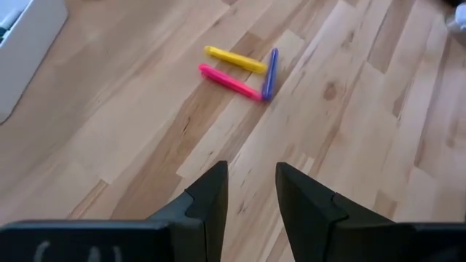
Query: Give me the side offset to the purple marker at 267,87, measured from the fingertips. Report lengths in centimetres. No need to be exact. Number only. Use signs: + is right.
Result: 3
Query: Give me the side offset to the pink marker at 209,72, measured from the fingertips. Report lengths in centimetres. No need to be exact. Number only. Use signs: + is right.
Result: -4
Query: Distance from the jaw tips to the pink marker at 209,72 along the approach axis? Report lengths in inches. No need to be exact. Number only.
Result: 8
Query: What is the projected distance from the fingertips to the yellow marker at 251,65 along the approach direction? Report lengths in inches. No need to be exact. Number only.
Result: 9
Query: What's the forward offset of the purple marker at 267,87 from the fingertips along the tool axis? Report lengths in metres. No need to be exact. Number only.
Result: 0.22
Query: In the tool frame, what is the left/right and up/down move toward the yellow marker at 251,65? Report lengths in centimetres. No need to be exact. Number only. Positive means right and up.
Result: 1, 3
